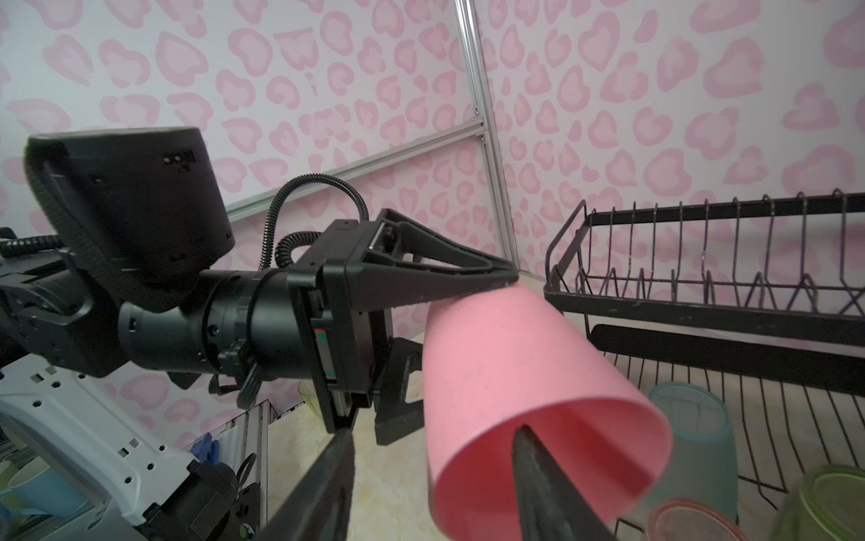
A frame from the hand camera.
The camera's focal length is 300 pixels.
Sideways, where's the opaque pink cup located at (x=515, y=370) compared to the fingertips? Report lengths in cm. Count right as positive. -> 2.8
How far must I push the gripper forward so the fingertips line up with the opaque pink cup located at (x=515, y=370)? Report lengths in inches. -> 0.5
